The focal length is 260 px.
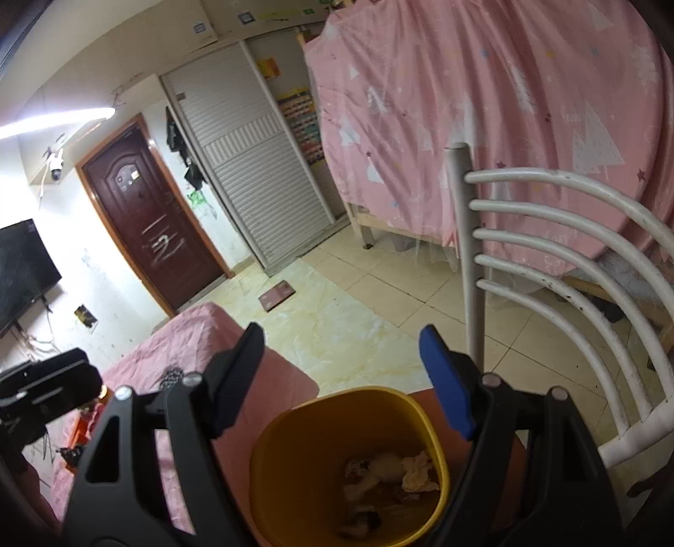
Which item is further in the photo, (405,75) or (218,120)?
(218,120)

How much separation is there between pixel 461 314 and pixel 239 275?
2.173 meters

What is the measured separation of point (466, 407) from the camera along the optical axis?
0.065 meters

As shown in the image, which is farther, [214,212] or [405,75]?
[214,212]

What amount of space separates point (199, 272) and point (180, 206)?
741 mm

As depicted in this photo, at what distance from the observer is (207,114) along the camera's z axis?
1.559m

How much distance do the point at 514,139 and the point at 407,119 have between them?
0.538 meters

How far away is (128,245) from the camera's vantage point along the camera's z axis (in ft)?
6.565

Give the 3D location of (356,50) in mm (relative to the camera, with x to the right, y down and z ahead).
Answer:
(73, -1083, 969)

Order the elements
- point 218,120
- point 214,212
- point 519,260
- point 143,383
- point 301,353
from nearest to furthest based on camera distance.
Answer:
1. point 143,383
2. point 519,260
3. point 301,353
4. point 218,120
5. point 214,212

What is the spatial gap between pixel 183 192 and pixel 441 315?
2.435 m

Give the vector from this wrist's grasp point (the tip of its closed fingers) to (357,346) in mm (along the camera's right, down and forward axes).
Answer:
(74, 351, 1070)

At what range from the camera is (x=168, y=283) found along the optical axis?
232.0cm

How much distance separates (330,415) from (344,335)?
3.269 feet

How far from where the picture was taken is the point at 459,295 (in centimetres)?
117.1

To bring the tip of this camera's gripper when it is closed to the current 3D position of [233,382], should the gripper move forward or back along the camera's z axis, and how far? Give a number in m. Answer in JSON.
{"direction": "back", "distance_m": 0.052}

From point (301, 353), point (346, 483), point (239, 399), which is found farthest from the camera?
point (301, 353)

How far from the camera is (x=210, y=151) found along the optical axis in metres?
1.666

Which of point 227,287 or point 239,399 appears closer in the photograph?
point 239,399

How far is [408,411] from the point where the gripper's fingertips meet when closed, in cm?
21.2

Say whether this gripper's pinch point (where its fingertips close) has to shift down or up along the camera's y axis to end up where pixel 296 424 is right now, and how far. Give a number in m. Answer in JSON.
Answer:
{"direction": "down", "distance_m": 0.179}

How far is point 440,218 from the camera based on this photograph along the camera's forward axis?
1.097 metres

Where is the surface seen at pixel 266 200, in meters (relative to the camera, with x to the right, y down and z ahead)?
(-0.608, -0.526, 2.007)

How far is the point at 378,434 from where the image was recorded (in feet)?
1.118

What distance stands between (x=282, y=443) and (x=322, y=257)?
1841 mm

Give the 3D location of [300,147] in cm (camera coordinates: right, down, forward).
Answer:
(-35.7, -102.0, 205.0)

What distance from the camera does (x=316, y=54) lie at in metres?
1.195
